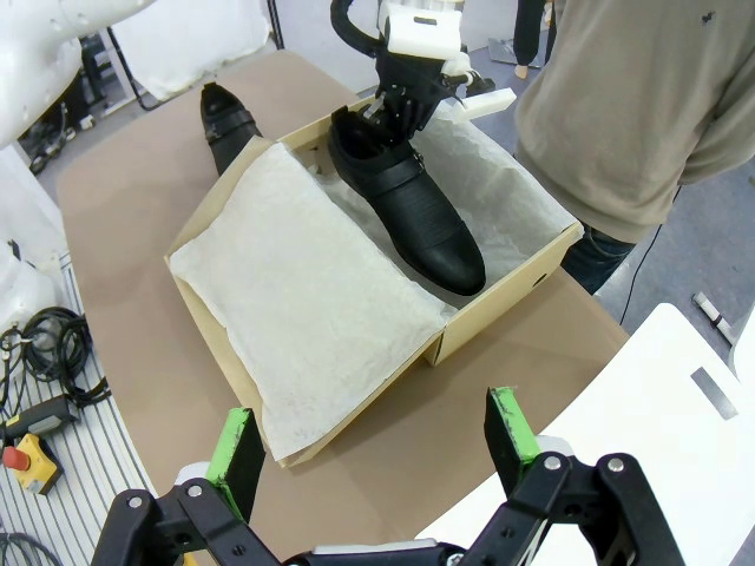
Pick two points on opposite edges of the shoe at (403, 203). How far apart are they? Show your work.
Actual size: about 7.4 cm
Edges: (381, 221), (433, 181)
Size in the image = sqrt((433 - 381)^2 + (221 - 181)^2) = 66 px
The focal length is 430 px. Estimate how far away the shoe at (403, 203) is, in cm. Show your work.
Depth = focal length * actual size / size in the image = 430 * 7.4 / 66 = 48.2 cm
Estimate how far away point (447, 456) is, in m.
0.44
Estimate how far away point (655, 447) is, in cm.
37.2
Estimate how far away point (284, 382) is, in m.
0.47
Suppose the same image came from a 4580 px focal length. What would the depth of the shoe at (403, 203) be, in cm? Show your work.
Depth = focal length * actual size / size in the image = 4580 * 7.4 / 66 = 513.5 cm
